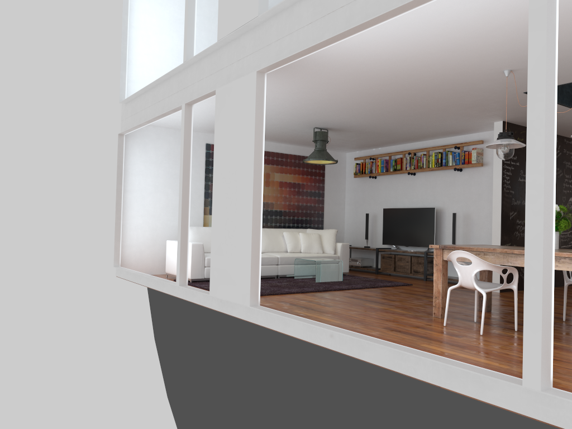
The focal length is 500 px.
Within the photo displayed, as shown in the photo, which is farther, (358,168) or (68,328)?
(358,168)

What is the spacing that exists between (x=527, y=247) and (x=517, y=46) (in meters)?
2.72

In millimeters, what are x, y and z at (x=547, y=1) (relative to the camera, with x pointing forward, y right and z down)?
(2296, 1210, -988)

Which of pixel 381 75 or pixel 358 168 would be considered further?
pixel 358 168

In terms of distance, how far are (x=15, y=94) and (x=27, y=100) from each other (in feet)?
0.68

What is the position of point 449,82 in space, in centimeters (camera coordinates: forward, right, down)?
(545, 180, -145)

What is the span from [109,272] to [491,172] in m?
6.88

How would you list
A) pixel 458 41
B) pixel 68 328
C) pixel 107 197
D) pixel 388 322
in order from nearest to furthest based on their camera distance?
pixel 458 41
pixel 388 322
pixel 68 328
pixel 107 197

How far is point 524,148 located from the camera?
758 centimetres

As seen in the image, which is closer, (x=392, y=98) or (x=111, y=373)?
(x=392, y=98)

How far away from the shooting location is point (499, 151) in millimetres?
4925

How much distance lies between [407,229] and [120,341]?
18.1 feet

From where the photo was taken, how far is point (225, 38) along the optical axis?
4.94 meters

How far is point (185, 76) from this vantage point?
5.96m

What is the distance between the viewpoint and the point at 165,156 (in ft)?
27.7

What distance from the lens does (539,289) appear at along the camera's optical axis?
2277 millimetres

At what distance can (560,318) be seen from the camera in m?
5.15

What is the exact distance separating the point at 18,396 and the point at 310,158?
5.50 metres

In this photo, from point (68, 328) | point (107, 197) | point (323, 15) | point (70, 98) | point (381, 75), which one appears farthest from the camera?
point (107, 197)

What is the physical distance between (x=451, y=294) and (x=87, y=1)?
7.52 metres

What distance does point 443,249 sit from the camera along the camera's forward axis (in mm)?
5004

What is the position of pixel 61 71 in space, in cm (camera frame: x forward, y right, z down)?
(855, -388, -246)

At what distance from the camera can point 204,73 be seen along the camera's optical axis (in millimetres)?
5511
